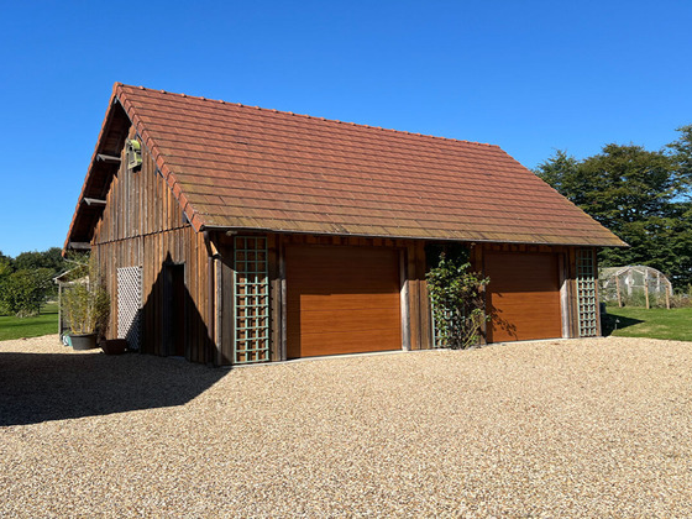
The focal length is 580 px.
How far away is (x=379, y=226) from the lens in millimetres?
11550

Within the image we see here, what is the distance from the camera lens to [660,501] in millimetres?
3827

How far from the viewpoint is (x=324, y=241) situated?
11335 millimetres

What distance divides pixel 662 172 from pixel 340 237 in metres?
34.7

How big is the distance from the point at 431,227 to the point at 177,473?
8.51 meters

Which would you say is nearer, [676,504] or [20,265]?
[676,504]

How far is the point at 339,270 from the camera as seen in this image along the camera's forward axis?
11.7 metres

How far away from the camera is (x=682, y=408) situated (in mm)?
6586

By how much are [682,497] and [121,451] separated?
4.59 m

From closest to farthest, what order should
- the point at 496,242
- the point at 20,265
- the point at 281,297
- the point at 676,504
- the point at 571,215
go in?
the point at 676,504 < the point at 281,297 < the point at 496,242 < the point at 571,215 < the point at 20,265

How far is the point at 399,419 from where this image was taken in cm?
636

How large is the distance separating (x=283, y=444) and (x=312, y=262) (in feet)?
20.1

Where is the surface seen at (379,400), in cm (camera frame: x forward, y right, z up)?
(738, 44, -182)

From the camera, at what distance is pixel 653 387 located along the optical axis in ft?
25.9

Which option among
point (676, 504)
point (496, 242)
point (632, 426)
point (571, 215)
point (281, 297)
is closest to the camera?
point (676, 504)

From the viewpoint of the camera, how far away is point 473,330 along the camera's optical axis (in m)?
12.8

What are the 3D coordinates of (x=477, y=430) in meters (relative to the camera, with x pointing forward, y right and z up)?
(5.81, 1.35, -1.75)

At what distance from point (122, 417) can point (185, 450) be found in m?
1.76

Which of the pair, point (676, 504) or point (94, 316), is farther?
point (94, 316)

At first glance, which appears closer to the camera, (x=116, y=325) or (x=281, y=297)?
(x=281, y=297)

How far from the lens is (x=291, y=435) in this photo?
581 centimetres

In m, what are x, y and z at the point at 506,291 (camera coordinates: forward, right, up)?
(13.69, 3.87, -0.76)

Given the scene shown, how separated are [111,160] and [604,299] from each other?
23.6 m
